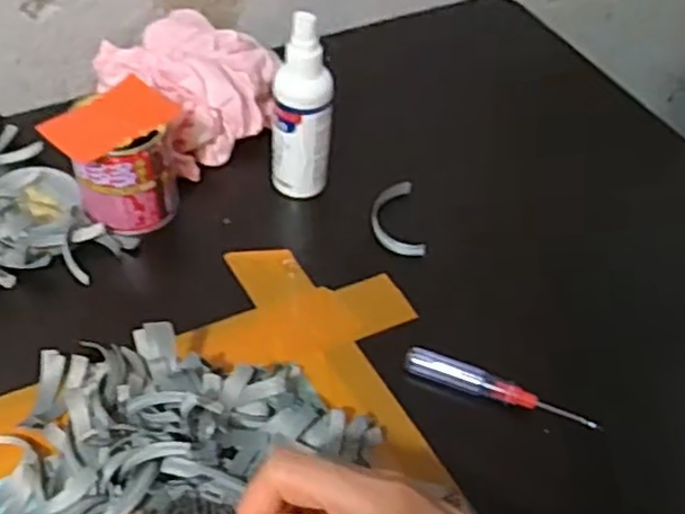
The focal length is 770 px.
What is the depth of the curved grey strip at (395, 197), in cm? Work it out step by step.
Edges: (397, 182), (415, 259)
Physical size across the view ≈ 5.7 cm
Size in the image = √((415 - 397)² + (259 - 182)²) = 79 px
Depth = focal length × physical size / size in the image = 770 × 5.7 / 79 = 55.6 cm
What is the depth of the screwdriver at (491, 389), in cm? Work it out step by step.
Edges: (404, 359), (598, 424)
Physical size across the view ≈ 12.5 cm
Size in the image = √((598 - 404)² + (424 - 359)²) = 205 px
Depth = focal length × physical size / size in the image = 770 × 12.5 / 205 = 47.0 cm
